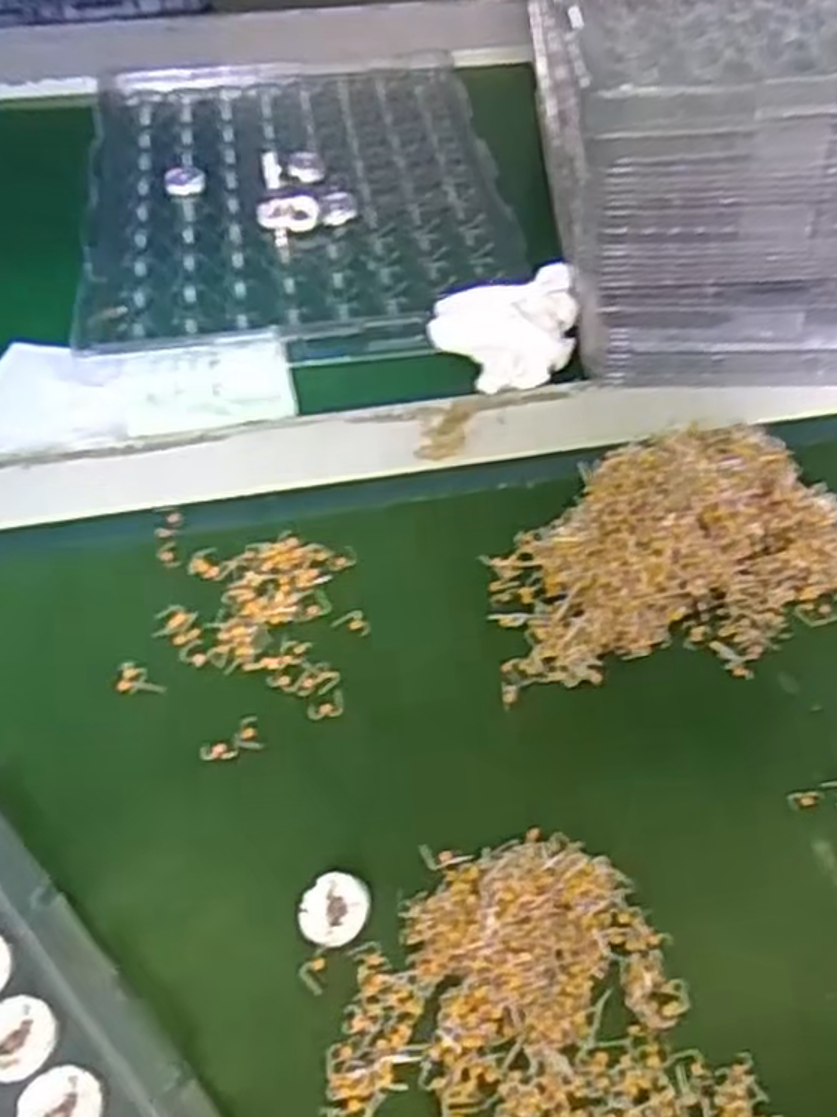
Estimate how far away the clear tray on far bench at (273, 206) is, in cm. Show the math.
Edge pixels: (81, 249), (521, 226)
Physical span: about 28.6 cm
Span in the image = sqrt((521 - 81)^2 + (249 - 226)^2) = 441 px
Focal length: about 1050 px
Depth = focal length * physical span / span in the image = 1050 * 28.6 / 441 = 68.1 cm
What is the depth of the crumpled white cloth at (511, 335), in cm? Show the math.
Edge pixels: (433, 347), (578, 304)
Physical span: about 8.0 cm
Span in the image = sqrt((578 - 433)^2 + (347 - 304)^2) = 151 px
Depth = focal length * physical span / span in the image = 1050 * 8.0 / 151 = 55.6 cm
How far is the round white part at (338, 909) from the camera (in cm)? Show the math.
Edge pixels: (333, 870), (333, 948)
Physical span: about 2.7 cm
Span in the image = 948 - 870 = 78 px
Depth = focal length * physical span / span in the image = 1050 * 2.7 / 78 = 36.3 cm
